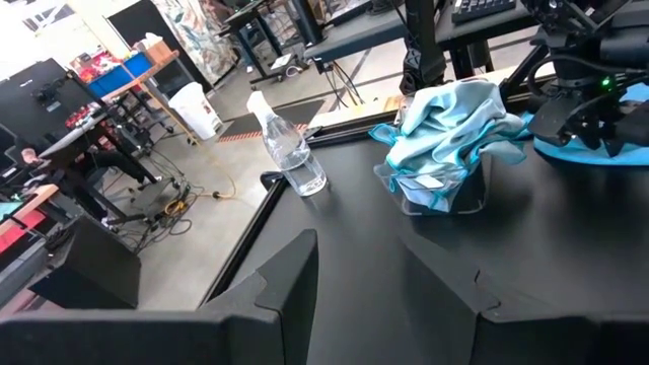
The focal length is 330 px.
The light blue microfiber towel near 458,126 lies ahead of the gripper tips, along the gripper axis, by 39 cm.
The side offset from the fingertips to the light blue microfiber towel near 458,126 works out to 18 cm right.
